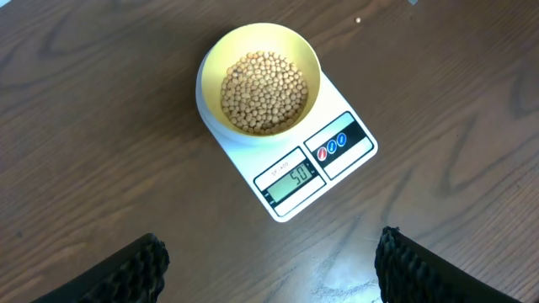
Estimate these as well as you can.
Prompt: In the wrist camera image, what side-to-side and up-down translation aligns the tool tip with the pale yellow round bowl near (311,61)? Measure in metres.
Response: 0.041 m to the right / 0.032 m up

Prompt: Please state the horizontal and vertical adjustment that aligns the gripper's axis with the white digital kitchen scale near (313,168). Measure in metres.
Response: 0.049 m to the right / 0.085 m down

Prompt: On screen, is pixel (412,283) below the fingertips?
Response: yes

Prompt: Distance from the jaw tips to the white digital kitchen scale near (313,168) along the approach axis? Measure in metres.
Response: approx. 0.207 m

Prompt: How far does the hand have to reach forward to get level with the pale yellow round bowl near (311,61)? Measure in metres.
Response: approx. 0.223 m

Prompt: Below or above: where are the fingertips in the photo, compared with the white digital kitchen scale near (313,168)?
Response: below

